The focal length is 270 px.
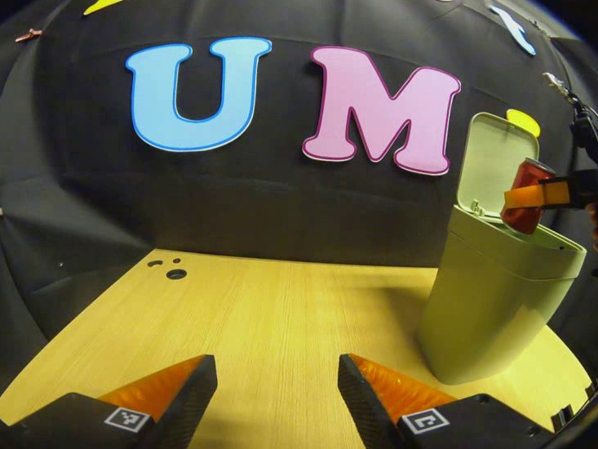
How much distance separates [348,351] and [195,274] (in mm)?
428

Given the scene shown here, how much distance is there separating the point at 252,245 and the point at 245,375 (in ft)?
1.307

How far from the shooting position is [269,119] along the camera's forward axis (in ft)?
1.698

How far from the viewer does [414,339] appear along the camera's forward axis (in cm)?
43.9

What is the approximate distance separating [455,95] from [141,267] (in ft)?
3.193

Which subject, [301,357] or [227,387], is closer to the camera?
[227,387]

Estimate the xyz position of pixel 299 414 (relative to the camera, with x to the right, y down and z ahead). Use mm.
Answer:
(7, 289, 266)

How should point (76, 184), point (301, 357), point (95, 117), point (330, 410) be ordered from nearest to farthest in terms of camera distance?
point (330, 410), point (301, 357), point (95, 117), point (76, 184)

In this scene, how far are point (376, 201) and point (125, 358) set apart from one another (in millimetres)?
644

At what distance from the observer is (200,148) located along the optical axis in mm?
521

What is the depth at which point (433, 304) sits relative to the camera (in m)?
0.403

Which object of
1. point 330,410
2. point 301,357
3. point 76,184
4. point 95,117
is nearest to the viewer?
point 330,410

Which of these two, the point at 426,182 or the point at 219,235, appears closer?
the point at 426,182

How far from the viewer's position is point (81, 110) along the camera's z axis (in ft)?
1.398

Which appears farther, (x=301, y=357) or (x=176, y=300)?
(x=176, y=300)

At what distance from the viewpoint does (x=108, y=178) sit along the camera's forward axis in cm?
52.9

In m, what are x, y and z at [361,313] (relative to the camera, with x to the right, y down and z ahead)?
(0.139, 0.215, 0.523)

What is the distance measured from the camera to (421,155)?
0.553 m

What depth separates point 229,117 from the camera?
0.500 meters

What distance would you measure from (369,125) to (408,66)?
0.699ft

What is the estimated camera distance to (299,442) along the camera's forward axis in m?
0.217

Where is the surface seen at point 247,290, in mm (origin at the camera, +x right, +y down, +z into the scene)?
(-117, 171, 576)

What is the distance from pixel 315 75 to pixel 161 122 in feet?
1.163
